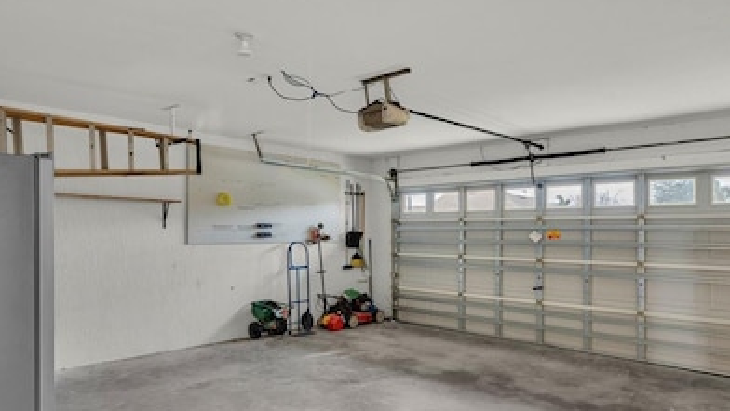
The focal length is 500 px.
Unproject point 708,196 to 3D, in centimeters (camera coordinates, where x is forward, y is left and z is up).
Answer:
(523, -371, 9)

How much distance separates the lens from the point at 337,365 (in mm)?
5419

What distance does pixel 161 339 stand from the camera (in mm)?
6055

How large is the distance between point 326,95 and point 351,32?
1455mm

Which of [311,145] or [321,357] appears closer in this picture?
[321,357]

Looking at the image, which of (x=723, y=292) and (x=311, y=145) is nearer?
(x=723, y=292)

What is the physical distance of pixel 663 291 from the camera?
5.45m

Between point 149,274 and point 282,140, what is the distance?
2437mm

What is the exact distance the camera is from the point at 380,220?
850 cm

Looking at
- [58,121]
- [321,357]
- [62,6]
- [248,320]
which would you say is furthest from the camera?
[248,320]

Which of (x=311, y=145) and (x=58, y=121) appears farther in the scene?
(x=311, y=145)

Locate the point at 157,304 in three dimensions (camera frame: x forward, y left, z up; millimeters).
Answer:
(6047, 2448, -1191)

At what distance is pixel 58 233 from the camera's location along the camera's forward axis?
17.4 ft

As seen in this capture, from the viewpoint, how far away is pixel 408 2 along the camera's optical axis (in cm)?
281

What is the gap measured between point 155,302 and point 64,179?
165 centimetres

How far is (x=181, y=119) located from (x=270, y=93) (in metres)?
1.57

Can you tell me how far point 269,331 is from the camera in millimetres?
7006

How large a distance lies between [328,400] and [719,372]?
4122 mm

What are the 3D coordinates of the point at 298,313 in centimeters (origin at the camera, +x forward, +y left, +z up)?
(754, 98, -165)

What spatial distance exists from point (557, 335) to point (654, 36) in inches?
166

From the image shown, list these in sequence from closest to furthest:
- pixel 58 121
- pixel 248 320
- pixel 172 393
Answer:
pixel 58 121 → pixel 172 393 → pixel 248 320

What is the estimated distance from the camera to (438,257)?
7648 mm

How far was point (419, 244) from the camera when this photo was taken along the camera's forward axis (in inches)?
313
